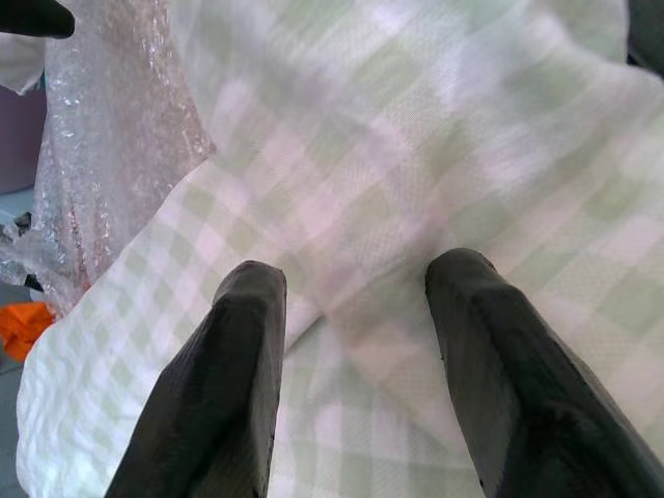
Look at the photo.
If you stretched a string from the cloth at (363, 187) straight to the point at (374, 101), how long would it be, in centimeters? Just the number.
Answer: 1.9
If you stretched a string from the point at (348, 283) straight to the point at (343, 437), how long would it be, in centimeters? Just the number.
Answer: 4.8
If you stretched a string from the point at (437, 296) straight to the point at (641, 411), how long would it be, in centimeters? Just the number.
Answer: 4.9
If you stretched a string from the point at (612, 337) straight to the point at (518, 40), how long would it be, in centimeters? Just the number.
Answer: 6.7
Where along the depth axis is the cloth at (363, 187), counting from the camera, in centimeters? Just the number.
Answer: 9.6
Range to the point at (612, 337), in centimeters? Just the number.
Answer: 9.1
